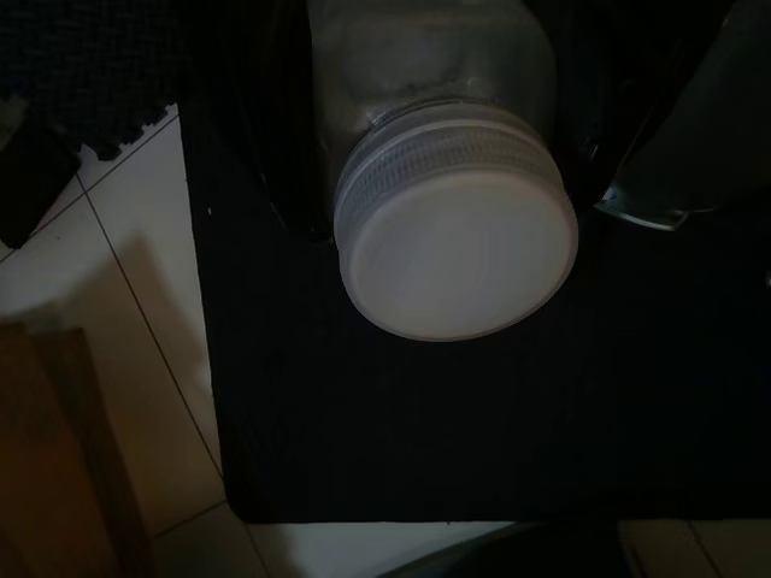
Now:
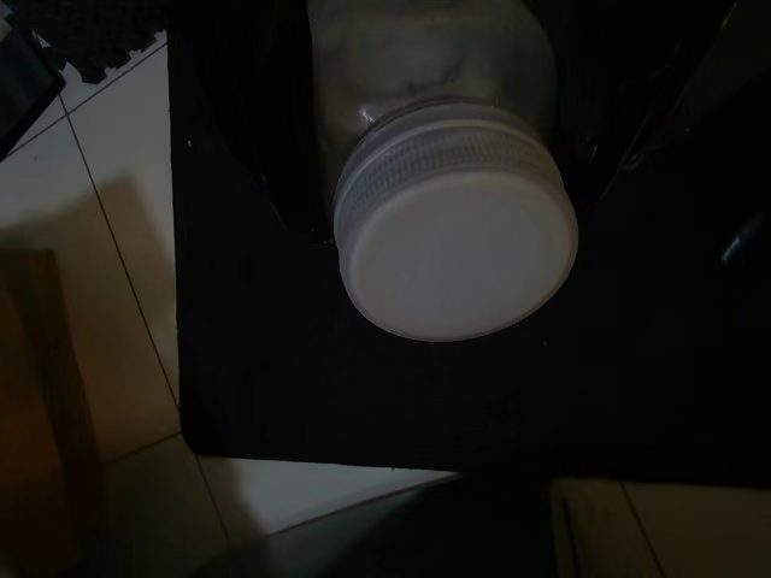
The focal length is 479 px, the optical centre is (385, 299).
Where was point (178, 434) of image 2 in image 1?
[224, 502]
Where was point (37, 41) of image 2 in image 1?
[55, 128]
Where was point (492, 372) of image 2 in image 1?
[540, 417]
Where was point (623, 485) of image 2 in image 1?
[690, 523]
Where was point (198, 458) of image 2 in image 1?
[246, 526]
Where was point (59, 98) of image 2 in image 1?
[76, 177]
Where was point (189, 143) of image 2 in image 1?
[209, 211]
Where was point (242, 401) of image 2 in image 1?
[286, 465]
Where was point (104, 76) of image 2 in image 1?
[119, 152]
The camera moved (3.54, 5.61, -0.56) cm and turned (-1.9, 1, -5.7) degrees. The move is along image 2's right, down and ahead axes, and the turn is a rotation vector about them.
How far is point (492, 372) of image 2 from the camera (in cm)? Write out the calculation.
Same point in image 1: (540, 417)
Lens distortion: small
Without the rotation = (540, 417) rotated by (1.9, -1, 5.7) degrees = (518, 414)
Parallax in y = 414 - 372 = 42 px
Pixels from centre = 414 - 299 = 115 px
Depth = (focal length * move down - pixels from centre * move ahead) / parallax = (479 * 5.61 - 115 * (-0.56)) / 42 = (2687.19 - (-64.4)) / 42 = 2751.59 / 42 = 65.5 cm
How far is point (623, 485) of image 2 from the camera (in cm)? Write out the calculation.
Same point in image 1: (690, 523)
Lens distortion: small
Without the rotation = (690, 523) rotated by (1.9, -1, 5.7) degrees = (652, 530)
Parallax in y = 530 - 485 = 45 px
Pixels from centre = 530 - 299 = 231 px
Depth = (focal length * move down - pixels from centre * move ahead) / parallax = (479 * 5.61 - 231 * (-0.56)) / 45 = (2687.19 - (-129.36)) / 45 = 2816.55 / 45 = 62.6 cm
